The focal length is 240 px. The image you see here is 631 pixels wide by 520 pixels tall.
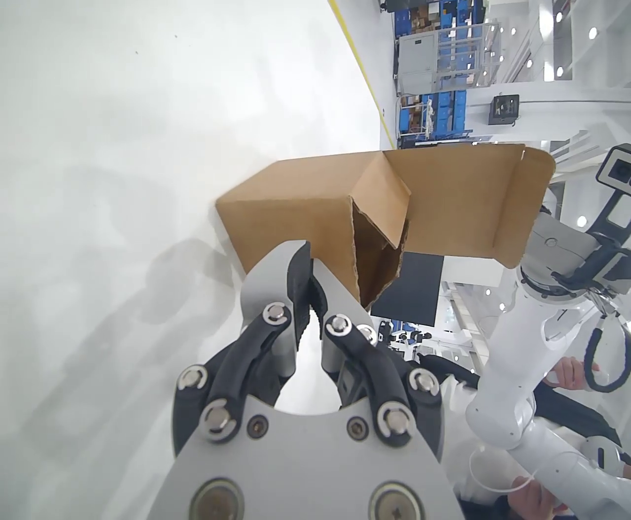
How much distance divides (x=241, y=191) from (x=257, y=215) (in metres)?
0.025

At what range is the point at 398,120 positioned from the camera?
220.64 inches

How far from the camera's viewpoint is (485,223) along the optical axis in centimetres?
16.7

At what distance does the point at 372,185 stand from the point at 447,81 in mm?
6883

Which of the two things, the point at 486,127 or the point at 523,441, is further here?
the point at 486,127

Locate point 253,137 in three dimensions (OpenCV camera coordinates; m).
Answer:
(-0.039, -0.090, 0.167)

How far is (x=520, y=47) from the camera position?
4.955 metres

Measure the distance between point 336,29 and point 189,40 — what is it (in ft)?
0.831

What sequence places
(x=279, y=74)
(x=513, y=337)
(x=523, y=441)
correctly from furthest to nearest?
1. (x=523, y=441)
2. (x=513, y=337)
3. (x=279, y=74)

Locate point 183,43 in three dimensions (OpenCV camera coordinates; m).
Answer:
(-0.063, -0.111, 0.111)

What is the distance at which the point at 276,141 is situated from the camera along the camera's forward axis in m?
0.194

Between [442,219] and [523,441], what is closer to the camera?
[442,219]

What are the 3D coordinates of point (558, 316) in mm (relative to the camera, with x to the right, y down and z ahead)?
(328, 71, 284)

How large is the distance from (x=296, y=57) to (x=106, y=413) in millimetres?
284

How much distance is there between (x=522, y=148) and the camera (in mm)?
129

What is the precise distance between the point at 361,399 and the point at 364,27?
3718mm

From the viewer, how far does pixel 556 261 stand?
202mm

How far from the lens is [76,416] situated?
86mm

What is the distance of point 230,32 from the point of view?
0.135 meters

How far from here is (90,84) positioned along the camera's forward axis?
8.0 centimetres

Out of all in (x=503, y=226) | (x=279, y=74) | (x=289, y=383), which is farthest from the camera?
(x=289, y=383)

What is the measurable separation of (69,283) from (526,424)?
2.139ft

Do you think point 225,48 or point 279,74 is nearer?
point 225,48
